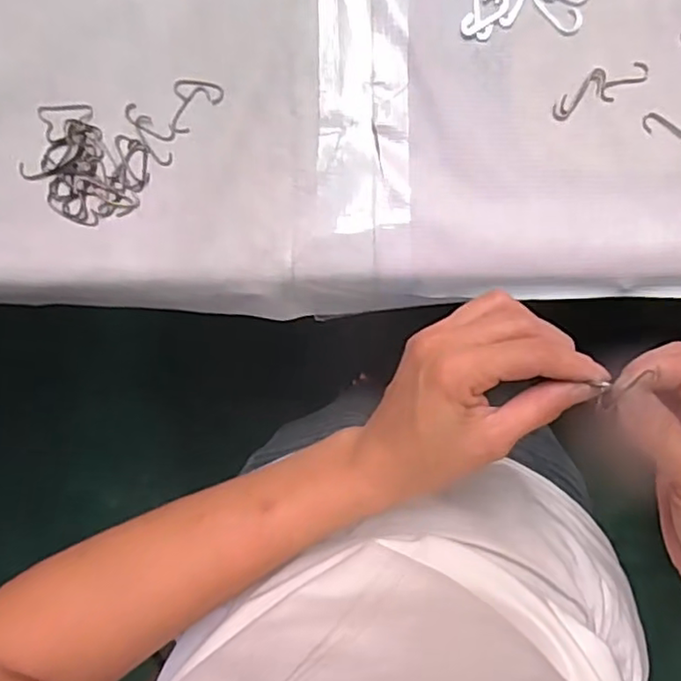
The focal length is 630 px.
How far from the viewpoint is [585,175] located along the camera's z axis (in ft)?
1.44

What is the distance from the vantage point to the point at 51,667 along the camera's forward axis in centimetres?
28.0

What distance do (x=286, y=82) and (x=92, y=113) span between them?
132mm

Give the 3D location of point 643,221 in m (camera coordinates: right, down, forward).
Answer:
(0.216, -0.084, 0.436)

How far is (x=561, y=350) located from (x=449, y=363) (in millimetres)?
54

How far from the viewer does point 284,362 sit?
4.710 ft

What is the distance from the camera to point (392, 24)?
17.77 inches

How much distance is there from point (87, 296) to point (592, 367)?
37.4 centimetres

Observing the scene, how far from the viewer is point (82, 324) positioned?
1.41m

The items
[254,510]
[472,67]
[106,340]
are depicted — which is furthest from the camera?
[106,340]

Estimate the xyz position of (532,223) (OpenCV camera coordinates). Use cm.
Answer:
(13.7, -8.2, 44.1)

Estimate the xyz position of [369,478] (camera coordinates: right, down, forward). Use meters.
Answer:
(0.015, 0.067, 0.303)

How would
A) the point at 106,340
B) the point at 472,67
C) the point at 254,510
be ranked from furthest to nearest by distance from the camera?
the point at 106,340, the point at 472,67, the point at 254,510

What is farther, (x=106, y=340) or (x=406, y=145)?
(x=106, y=340)

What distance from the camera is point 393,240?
0.45m

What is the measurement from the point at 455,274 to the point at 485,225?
39mm

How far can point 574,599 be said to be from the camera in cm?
34.6

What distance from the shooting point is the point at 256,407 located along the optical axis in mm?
1472

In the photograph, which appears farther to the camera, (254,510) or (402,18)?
(402,18)

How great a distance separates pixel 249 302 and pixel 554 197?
235mm

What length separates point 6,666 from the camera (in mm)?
276

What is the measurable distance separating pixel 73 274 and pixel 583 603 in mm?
410

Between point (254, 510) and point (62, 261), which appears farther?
point (62, 261)
